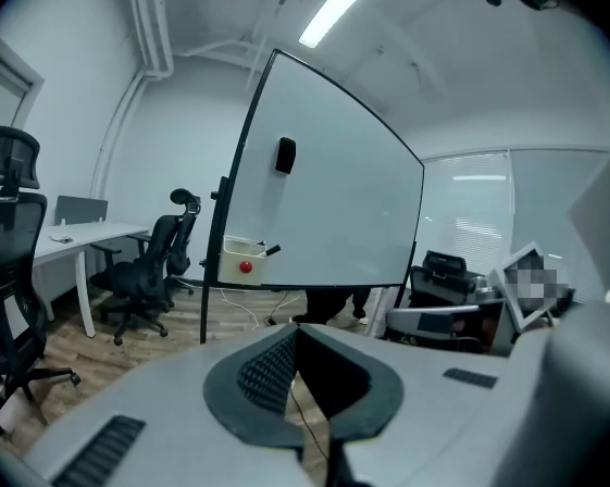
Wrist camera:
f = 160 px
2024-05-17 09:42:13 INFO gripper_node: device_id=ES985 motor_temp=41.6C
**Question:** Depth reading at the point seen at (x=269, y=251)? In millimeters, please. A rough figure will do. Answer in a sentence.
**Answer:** It's about 421 mm away.

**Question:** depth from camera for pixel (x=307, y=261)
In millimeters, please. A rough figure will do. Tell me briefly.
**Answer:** About 616 mm.

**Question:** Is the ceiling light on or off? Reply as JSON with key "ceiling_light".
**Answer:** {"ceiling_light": "on"}

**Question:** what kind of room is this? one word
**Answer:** Office

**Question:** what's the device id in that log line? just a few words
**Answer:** Device ID is ES985

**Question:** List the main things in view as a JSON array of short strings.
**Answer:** ["whiteboard", "whiteboard eraser", "office chairs", "desk", "pale tray with a red ball", "window blinds", "ceiling light", "pipes", "gripper"]

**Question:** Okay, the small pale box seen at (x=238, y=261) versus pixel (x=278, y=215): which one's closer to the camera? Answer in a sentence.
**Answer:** It's the small pale box seen at (x=238, y=261).

